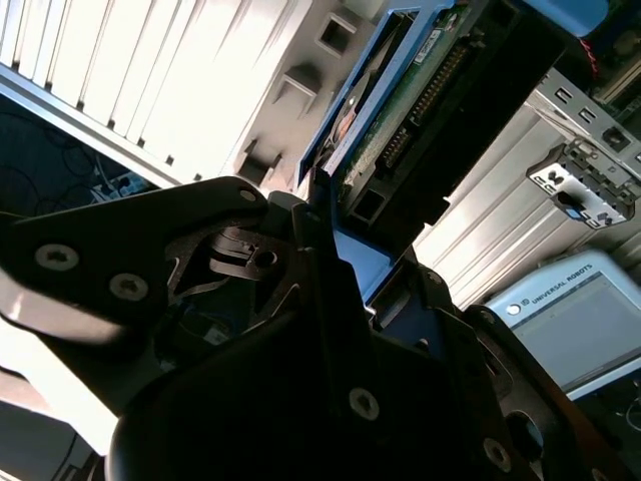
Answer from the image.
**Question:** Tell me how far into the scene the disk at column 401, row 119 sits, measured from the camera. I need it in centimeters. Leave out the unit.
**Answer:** 12.3

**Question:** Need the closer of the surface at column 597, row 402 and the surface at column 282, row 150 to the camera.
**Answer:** surface at column 282, row 150

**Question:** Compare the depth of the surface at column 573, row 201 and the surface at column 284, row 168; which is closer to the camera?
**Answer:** surface at column 573, row 201

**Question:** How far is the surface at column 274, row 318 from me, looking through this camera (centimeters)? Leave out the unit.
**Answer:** 8.6

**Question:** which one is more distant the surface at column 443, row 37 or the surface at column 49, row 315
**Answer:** surface at column 443, row 37

